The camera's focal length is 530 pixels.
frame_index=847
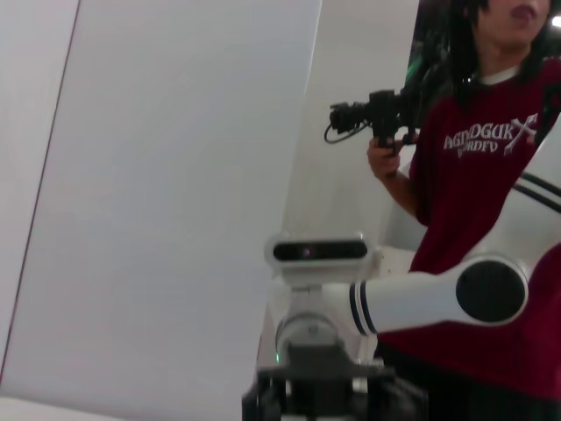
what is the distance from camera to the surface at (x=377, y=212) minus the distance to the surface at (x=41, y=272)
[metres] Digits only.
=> 0.93
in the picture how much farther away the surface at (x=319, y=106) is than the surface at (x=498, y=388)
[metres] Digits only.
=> 0.77
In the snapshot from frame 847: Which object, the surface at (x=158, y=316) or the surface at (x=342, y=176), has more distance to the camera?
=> surface at (x=342, y=176)
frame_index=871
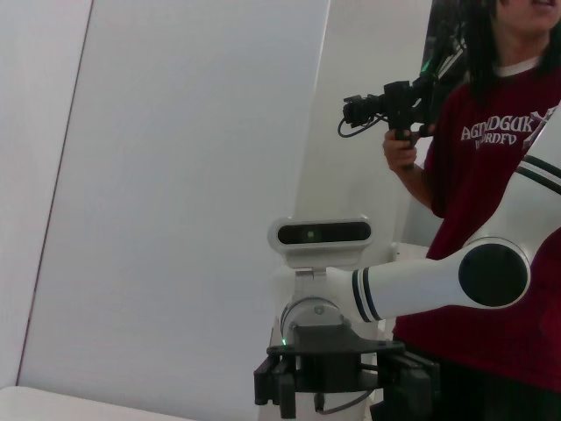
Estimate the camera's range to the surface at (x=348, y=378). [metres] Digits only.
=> 0.45
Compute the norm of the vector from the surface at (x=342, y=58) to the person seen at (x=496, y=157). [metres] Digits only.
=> 0.82
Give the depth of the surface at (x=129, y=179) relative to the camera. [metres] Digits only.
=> 0.86
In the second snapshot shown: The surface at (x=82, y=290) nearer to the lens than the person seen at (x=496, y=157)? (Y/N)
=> Y
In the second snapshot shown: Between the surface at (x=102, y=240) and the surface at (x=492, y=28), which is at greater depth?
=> surface at (x=492, y=28)
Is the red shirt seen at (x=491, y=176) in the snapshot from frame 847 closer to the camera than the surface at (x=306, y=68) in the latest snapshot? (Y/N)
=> N
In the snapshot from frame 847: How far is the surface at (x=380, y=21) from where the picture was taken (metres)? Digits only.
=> 1.74
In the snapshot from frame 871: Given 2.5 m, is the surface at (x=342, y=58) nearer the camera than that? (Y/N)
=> Y
